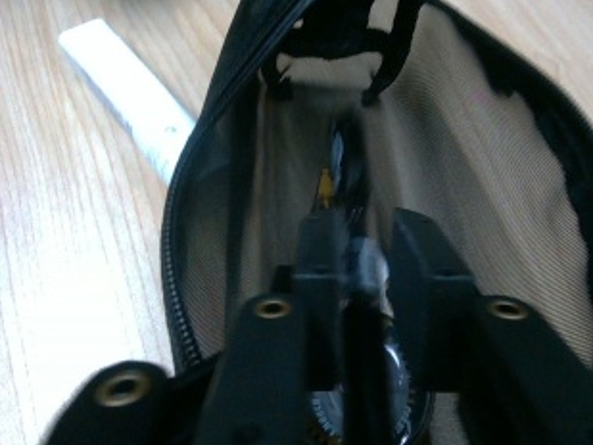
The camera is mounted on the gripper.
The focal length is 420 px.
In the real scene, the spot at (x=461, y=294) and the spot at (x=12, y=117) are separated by 18.1 cm, point to point.
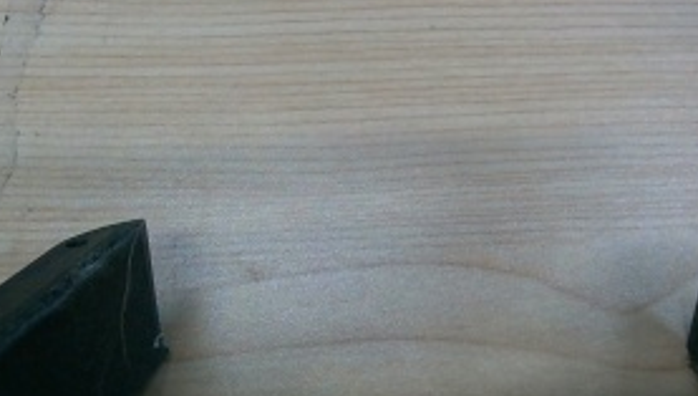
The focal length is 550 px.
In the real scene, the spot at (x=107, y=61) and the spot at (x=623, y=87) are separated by 11.4 cm, point to point.
